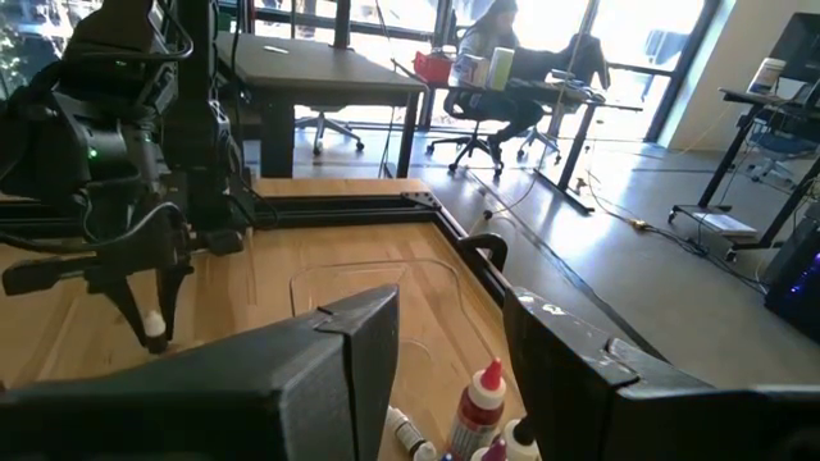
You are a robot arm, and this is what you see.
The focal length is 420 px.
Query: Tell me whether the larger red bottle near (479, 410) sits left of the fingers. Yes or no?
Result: No
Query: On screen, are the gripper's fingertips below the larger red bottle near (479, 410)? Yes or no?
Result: No.
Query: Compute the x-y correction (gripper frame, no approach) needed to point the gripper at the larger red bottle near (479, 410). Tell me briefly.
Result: You'd move 3.3 centimeters to the right and 16.3 centimeters down.
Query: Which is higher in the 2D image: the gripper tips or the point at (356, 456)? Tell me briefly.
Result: The gripper tips are higher in the 2D image.
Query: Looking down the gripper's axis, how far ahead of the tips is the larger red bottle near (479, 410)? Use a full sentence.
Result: Along the tool axis, the larger red bottle near (479, 410) sits beyond the tool tip by 13.4 centimeters.
